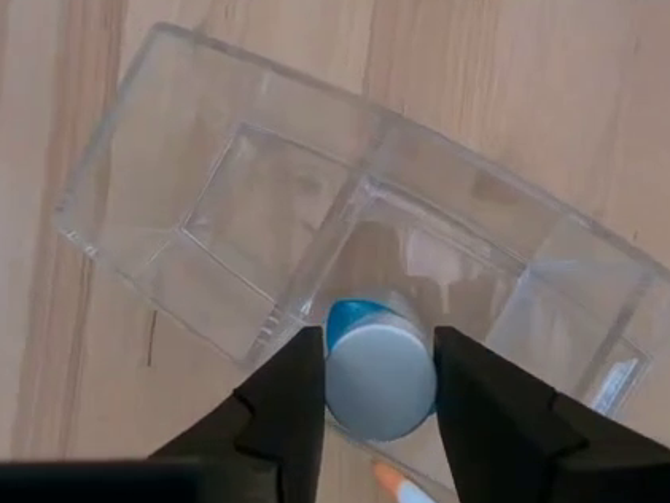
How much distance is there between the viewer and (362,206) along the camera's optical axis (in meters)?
0.194

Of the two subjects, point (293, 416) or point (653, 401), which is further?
point (653, 401)

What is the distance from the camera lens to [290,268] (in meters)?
0.196

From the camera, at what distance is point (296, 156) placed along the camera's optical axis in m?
0.196

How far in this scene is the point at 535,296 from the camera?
0.191 m

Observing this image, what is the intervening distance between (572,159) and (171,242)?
15.4 cm

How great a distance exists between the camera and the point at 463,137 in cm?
19.3

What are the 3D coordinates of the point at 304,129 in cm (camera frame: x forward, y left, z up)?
(19.5, 1.1, 4.6)

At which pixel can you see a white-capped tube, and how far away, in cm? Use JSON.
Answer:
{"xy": [379, 366], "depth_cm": 9.9}

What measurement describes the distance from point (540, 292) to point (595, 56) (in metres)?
0.089

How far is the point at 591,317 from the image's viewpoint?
0.190 m

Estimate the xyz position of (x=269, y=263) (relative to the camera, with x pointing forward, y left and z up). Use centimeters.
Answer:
(19.6, 2.5, -0.5)

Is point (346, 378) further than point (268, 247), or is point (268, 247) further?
point (268, 247)

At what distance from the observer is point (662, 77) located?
0.189 meters

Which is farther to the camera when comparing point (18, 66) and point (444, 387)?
point (18, 66)

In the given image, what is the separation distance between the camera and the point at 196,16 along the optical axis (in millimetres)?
198

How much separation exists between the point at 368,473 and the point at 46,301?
5.55 inches

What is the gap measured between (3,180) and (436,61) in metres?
0.173

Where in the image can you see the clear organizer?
[226, 187]
